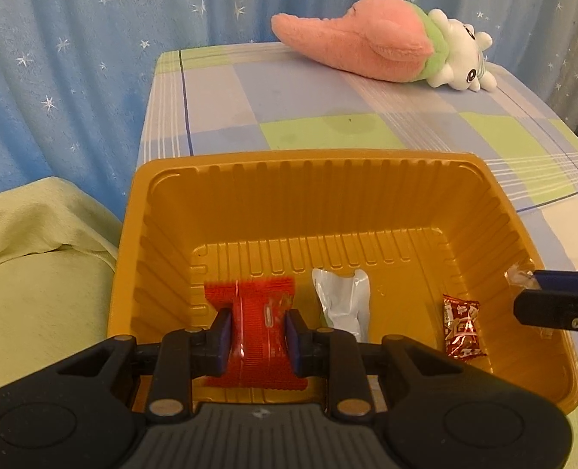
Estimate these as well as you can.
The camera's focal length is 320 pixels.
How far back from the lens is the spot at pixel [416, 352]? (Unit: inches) 3.6 in.
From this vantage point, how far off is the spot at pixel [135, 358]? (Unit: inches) 3.4 in.
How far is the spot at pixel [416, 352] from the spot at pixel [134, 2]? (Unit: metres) 0.618 m.
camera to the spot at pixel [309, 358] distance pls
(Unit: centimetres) 9.9 cm.
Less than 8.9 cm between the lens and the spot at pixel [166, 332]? No.
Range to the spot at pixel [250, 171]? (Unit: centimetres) 20.8 cm.
